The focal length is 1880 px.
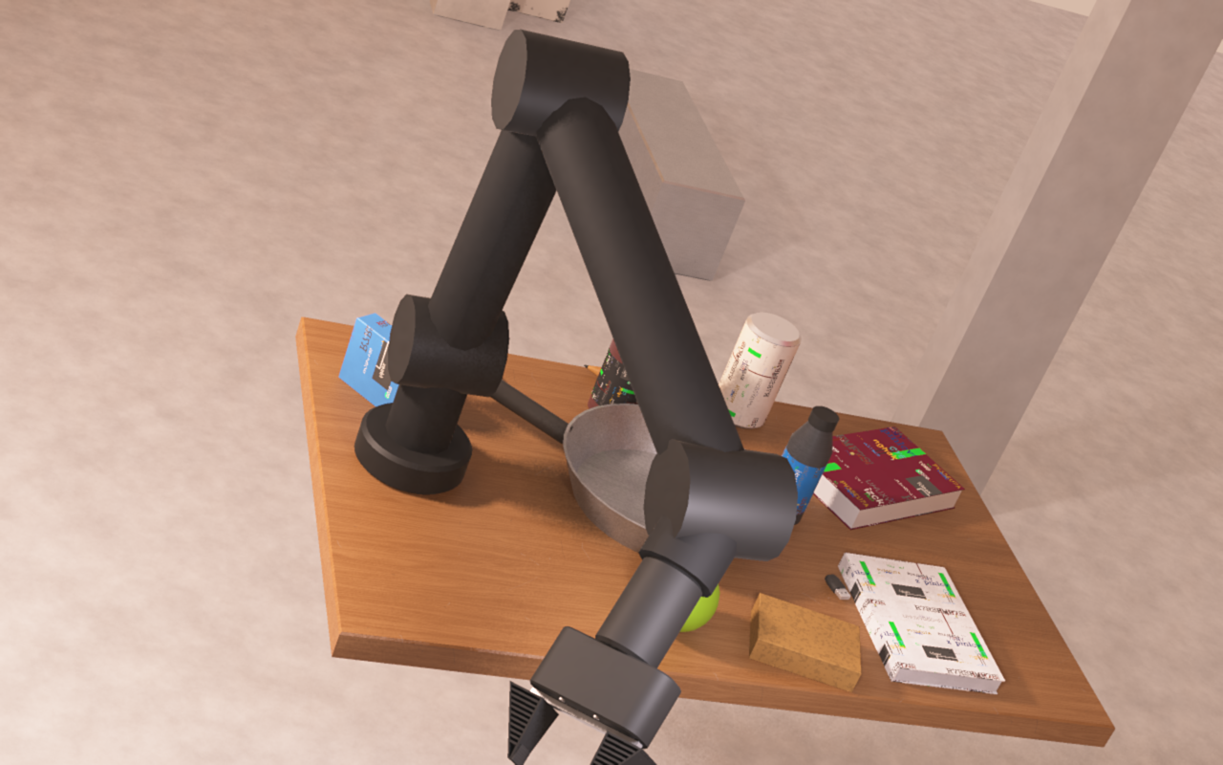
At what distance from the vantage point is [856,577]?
1937 mm

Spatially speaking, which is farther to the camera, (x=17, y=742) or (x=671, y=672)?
(x=17, y=742)

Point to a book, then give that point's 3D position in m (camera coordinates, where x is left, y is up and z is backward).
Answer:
(883, 479), at (-0.304, -0.108, -2.104)

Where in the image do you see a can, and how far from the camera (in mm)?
(758, 367), 2109 mm

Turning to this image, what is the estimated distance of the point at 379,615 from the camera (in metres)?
1.66

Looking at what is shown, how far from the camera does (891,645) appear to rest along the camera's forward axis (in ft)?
6.08

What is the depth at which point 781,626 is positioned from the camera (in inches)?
71.07

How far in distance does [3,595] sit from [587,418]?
971mm

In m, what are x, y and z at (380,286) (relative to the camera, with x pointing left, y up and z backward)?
(0.432, 0.180, -3.524)

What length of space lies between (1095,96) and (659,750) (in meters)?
1.27

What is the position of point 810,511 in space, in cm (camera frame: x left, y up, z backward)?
(-21.7, -14.0, -205.1)

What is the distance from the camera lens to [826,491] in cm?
207.1

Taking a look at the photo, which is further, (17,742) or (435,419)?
(17,742)

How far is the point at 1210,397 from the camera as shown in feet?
14.34

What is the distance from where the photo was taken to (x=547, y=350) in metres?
3.53

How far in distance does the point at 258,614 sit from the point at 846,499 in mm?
974

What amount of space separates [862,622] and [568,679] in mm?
549

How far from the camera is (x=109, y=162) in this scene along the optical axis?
3578 mm

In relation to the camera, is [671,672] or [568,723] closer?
[671,672]
